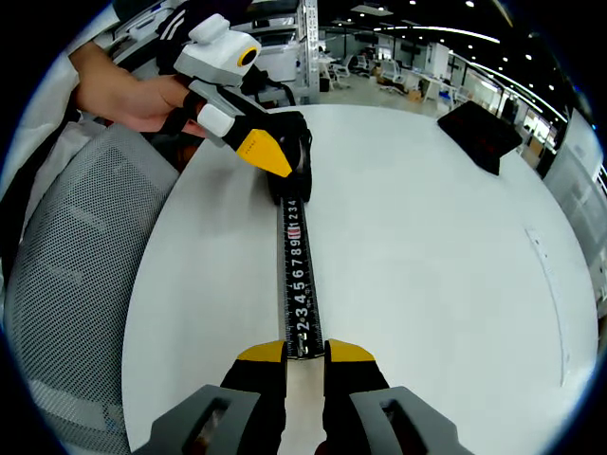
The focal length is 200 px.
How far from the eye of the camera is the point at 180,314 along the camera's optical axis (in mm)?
147

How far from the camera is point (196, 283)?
0.165 m

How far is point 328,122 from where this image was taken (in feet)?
1.150

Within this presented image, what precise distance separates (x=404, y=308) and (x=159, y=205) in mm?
351

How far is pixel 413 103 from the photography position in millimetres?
2591

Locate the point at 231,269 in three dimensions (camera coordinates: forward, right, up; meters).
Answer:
(0.173, -0.068, -0.026)

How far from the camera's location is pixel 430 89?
102.96 inches

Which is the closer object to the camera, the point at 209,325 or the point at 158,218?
the point at 209,325

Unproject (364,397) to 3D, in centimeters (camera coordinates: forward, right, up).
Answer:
(5.1, 2.0, -5.4)

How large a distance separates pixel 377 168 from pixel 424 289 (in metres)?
0.176

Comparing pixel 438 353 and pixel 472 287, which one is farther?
pixel 472 287

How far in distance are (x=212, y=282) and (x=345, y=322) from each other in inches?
4.70

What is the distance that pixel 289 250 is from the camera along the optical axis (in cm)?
16.0

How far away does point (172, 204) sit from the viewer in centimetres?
23.3

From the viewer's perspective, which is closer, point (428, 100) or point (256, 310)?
point (256, 310)

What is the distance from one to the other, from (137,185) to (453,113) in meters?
0.726

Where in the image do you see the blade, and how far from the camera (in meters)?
(296, 275), 0.144 meters

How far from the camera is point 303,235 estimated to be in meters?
0.171
